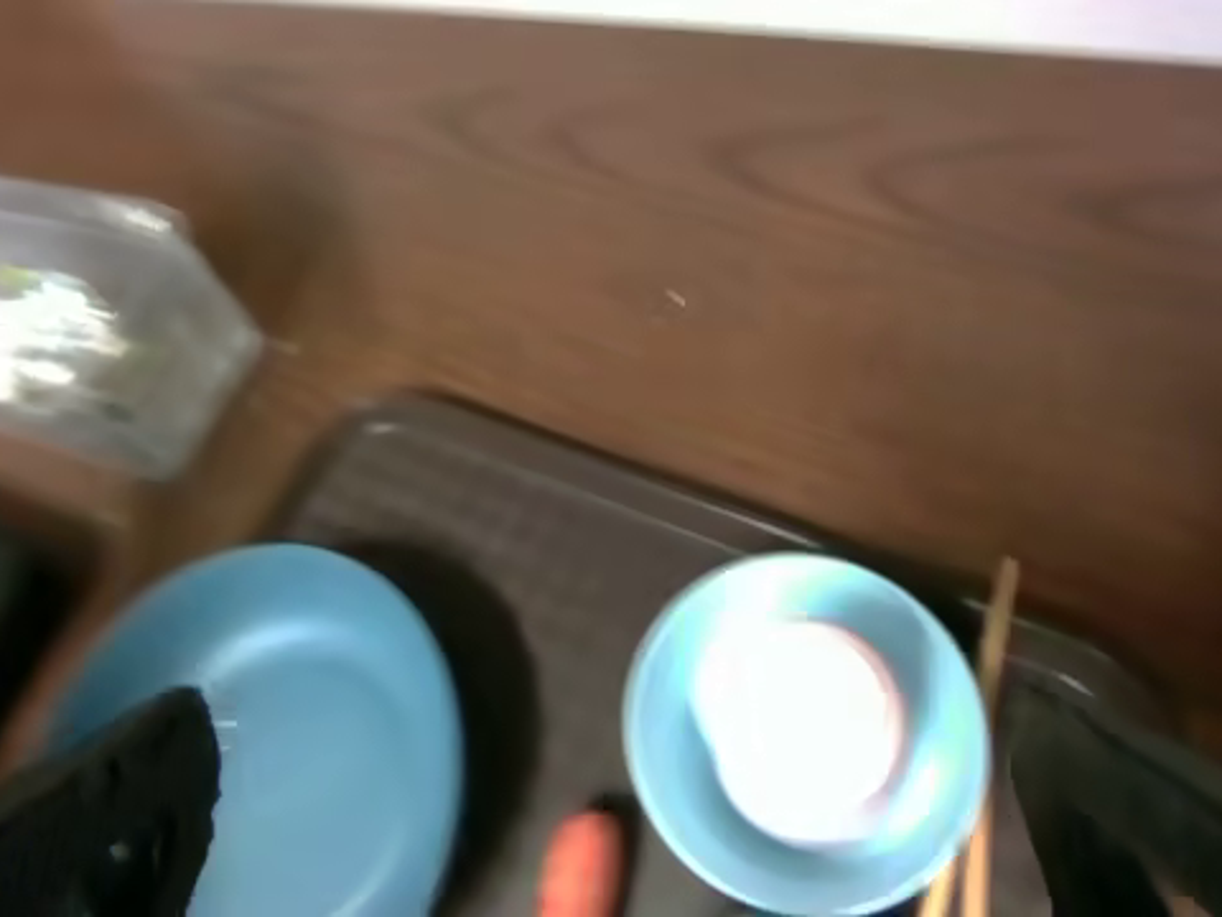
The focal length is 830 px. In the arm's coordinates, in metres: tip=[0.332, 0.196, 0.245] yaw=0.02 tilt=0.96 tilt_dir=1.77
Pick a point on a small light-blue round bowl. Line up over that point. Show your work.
Small light-blue round bowl: pixel (278, 627)
Spot straight below the gripper: (762, 864)
Offset right in the picture ~ -0.217 m
Offset up in the picture ~ 0.102 m
Picture right, in the arm's axes = (cos(yaw), sin(yaw)) = (cos(0.02), sin(0.02)) = (1.000, 0.020)
Picture up, in the arm's axes = (-sin(yaw), cos(yaw)) = (-0.020, 1.000)
Move = offset right * picture right + offset up * picture up = -0.217 * (1.000, 0.020) + 0.102 * (-0.020, 1.000) = (-0.219, 0.098) m
New position = tip + move = (0.332, 0.196) + (-0.219, 0.098) = (0.113, 0.294) m
Distance to move = sqrt((-0.219)**2 + 0.098**2) = 0.240 m
Already lined up (within 0.02 m)? 0.240 >= 0.02, so no
